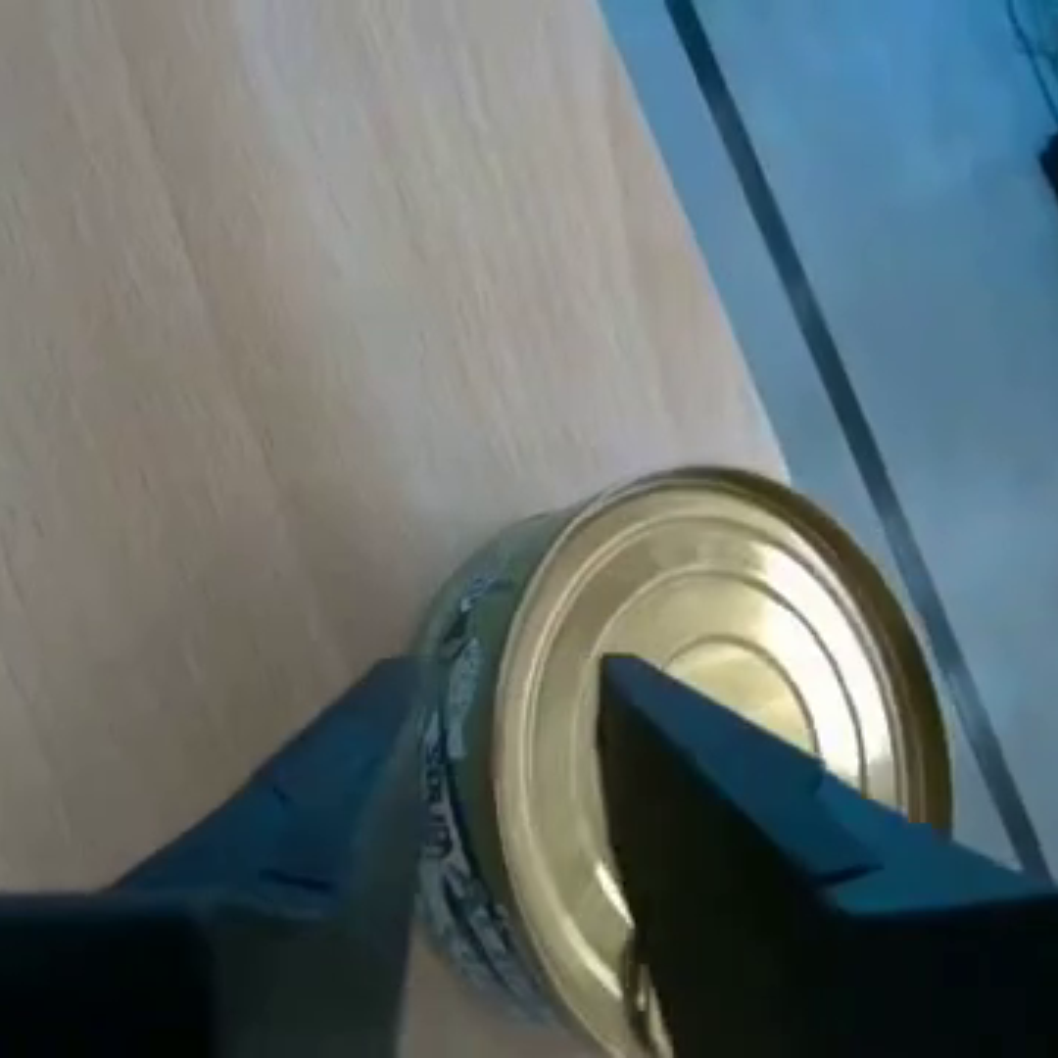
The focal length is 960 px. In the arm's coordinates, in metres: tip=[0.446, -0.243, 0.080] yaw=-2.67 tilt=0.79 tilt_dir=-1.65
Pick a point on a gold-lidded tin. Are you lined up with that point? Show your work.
Gold-lidded tin: at (756, 642)
Where the gripper would land if lowered vertically: (479, 702)
Gap right in the image ≈ 0.047 m
Gap up in the image ≈ 0.011 m
Image right, in the arm's axes = (cos(yaw), sin(yaw)) = (cos(-2.67), sin(-2.67)) = (-0.891, -0.454)
Image up, in the arm's axes = (-sin(yaw), cos(yaw)) = (0.454, -0.891)
Move = gap right × image right + gap up × image up = 0.047 × (-0.891, -0.454) + 0.011 × (0.454, -0.891) = (-0.037, -0.031) m
New position = tip + move = (0.446, -0.243) + (-0.037, -0.031) = (0.409, -0.274) m
Length of the move = √((-0.037)² + (-0.031)²) = 0.048 m
Lined up (within 0.02 m)? 0.048 ≥ 0.02, so no
